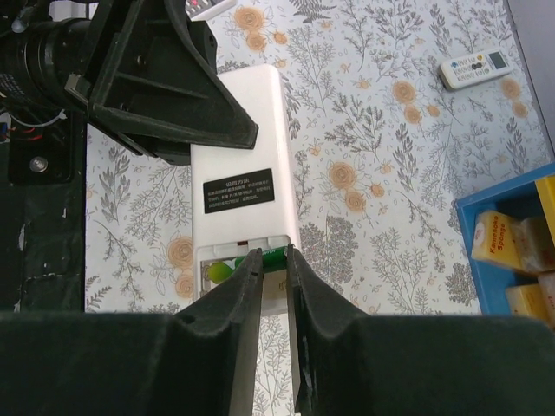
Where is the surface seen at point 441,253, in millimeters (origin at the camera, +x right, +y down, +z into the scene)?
(232, 59, 480)

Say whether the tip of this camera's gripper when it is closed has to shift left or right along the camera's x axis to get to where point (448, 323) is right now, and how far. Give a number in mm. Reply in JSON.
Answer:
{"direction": "right", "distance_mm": 19}

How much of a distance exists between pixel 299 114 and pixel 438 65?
0.264 m

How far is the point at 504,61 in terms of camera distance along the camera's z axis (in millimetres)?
556

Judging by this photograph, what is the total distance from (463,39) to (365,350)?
0.704 metres

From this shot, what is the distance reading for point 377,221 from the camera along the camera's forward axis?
0.474m

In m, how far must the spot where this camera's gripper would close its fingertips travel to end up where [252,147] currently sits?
0.057

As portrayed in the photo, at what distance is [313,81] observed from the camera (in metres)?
0.510

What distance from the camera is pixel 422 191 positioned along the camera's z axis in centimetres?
49.8

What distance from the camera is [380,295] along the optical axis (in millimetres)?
450

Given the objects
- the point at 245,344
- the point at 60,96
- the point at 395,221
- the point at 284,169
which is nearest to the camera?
the point at 245,344

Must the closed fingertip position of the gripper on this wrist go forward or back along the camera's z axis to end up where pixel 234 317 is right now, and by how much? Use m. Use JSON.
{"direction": "back", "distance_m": 0.073}

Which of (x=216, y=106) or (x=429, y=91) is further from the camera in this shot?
(x=429, y=91)

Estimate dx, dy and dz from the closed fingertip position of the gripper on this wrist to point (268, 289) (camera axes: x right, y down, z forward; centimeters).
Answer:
(-0.3, 1.7, 1.0)

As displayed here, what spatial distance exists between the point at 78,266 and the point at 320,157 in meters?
0.338

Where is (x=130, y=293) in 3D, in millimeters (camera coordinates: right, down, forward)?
(-173, 96, 399)

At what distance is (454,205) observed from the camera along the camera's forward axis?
50.1 centimetres

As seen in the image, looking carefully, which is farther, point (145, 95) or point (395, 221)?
point (395, 221)

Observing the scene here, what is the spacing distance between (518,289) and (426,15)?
1.528 ft

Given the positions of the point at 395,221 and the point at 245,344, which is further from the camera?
the point at 395,221

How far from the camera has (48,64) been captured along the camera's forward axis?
0.205 meters

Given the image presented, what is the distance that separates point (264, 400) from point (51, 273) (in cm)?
28.9

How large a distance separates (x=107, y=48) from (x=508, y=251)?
0.505 meters

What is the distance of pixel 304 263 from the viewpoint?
0.123m

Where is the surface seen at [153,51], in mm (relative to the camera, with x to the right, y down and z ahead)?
(-70, -91, 191)

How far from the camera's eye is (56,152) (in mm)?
417

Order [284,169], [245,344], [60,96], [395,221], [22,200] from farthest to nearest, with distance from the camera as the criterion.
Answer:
[395,221]
[22,200]
[60,96]
[284,169]
[245,344]
